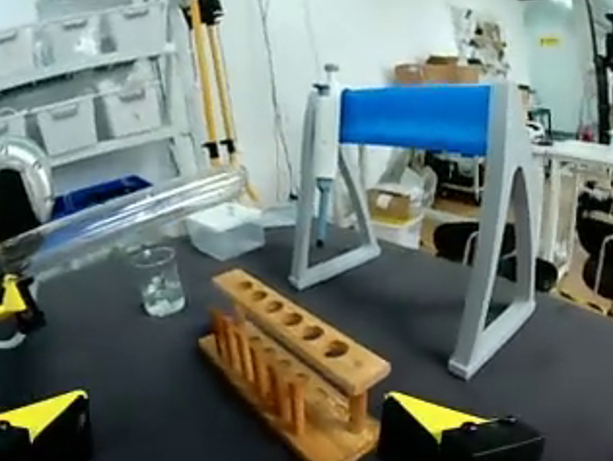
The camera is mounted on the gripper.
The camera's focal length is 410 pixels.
**What's the extra depth of pixel [191, 156] beyond pixel [322, 388]?
A. 6.7 feet
B. 10.4 feet**
A

**Tell me the distance from the viewpoint to pixel [211, 372].
A. 4.4 feet
B. 2.5 feet
C. 1.4 feet**
C

**Pixel [250, 45] is how far from pixel [197, 57]?
A. 10.7 feet
B. 4.8 feet
C. 3.2 feet
D. 7.2 feet**
C

**How far are pixel [283, 10] and pixel [211, 372] from each other?
A. 1.9 feet
B. 5.6 feet
C. 3.3 feet
D. 9.5 feet**
D

